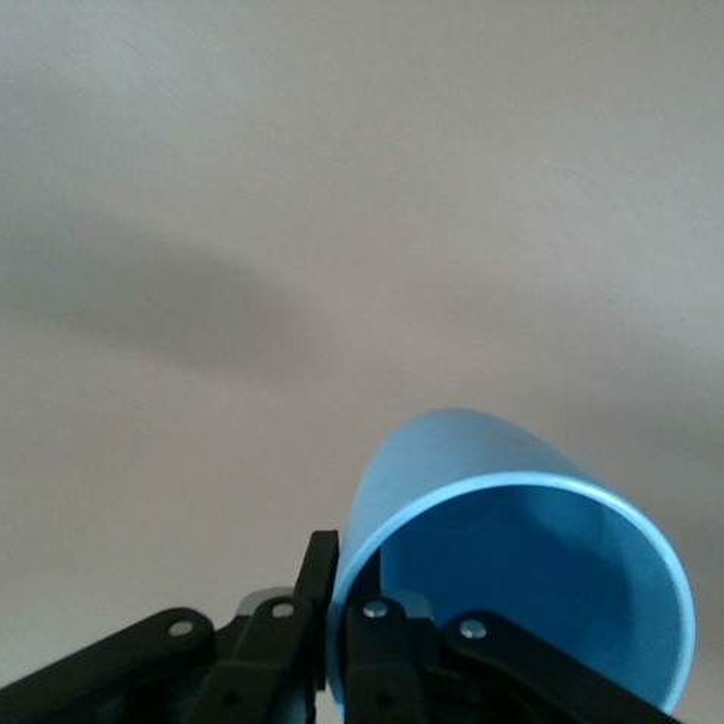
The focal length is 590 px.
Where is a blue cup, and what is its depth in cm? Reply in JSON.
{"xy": [477, 516], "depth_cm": 22.3}
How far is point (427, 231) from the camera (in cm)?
37.4
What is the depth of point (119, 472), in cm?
41.8
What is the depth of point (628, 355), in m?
0.405
